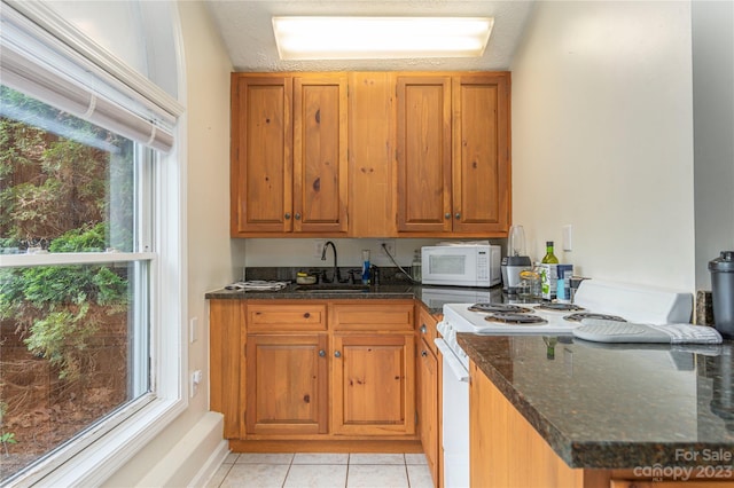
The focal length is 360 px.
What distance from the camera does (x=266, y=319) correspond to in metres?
2.09

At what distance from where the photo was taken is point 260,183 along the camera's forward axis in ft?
8.07

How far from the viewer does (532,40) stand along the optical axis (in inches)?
83.5

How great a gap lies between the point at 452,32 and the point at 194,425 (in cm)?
267

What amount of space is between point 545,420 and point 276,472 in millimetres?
1894

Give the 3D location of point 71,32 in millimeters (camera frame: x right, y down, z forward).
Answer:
(-890, -638, 1096)

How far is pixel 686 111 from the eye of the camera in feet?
3.30

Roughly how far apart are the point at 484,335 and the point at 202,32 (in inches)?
84.2

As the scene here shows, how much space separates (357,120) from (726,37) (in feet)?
6.04

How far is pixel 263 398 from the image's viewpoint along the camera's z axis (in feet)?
6.79

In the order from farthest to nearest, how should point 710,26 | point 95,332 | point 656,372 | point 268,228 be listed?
point 268,228 > point 95,332 > point 710,26 > point 656,372

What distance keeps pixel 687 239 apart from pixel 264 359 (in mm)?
1944

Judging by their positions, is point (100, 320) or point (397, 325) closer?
point (100, 320)

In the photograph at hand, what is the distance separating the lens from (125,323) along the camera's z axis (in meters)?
1.49

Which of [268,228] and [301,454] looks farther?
[268,228]

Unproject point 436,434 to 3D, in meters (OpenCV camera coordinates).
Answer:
(0.31, 0.86, 1.64)

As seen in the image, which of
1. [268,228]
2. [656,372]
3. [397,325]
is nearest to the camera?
[656,372]

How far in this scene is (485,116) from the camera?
2.48m

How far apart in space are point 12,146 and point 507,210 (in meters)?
2.43

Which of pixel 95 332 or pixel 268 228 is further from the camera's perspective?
pixel 268 228

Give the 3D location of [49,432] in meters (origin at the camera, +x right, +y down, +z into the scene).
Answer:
(-0.98, 0.58, 1.12)

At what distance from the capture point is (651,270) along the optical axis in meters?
1.15

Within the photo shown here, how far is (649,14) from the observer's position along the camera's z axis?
114 cm
